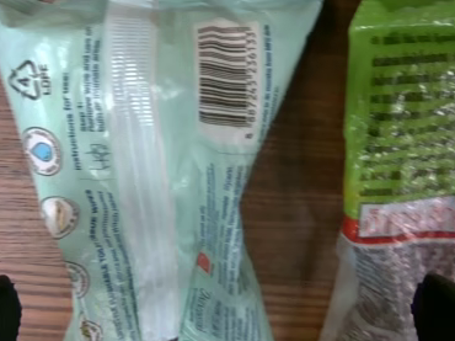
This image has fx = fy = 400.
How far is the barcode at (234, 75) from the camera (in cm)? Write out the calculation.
Actual size ≈ 1.3 cm
Endpoints: (198, 75), (256, 75)
Size in the image = 256 - 198 = 58 px
Depth = focal length * actual size / size in the image = 400 * 1.3 / 58 = 9.0 cm
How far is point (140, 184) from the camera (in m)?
0.10
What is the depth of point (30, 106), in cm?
8.7
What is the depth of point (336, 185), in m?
0.14
